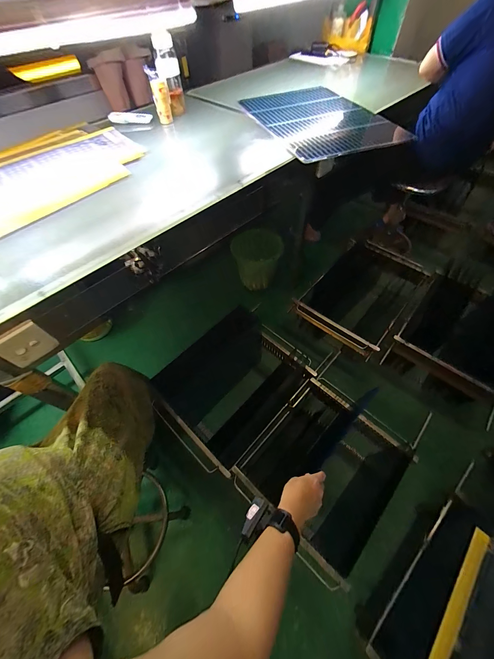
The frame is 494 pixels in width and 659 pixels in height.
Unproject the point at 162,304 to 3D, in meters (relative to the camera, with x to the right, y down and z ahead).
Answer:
(-0.436, -0.131, 1.319)

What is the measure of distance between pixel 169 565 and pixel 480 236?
204.8 centimetres

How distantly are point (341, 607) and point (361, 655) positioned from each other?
0.519ft

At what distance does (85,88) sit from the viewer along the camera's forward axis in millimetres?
1208

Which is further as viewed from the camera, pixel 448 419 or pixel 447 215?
pixel 447 215

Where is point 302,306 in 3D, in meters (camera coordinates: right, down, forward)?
(0.251, -0.103, 1.150)

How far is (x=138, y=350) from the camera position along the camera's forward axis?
131.9cm

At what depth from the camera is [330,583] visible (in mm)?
663

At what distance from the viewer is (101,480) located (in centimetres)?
41.3

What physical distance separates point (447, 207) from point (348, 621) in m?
1.73

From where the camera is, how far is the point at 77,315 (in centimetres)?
57.7

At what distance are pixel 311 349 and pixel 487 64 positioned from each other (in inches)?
45.77

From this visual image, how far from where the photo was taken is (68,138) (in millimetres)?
818

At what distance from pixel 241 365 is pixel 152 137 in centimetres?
88.3

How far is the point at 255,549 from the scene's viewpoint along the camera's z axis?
39.3 centimetres

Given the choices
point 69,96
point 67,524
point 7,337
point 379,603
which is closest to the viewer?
point 67,524

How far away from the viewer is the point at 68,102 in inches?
47.98

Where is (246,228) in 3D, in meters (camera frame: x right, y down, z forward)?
(-0.001, -0.491, 1.245)

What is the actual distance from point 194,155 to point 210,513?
4.017 ft

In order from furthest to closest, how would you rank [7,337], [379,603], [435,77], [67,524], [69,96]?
[69,96] > [435,77] > [379,603] > [7,337] > [67,524]

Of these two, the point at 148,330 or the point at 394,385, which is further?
the point at 148,330

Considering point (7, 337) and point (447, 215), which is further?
point (447, 215)

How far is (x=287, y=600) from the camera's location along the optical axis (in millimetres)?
875
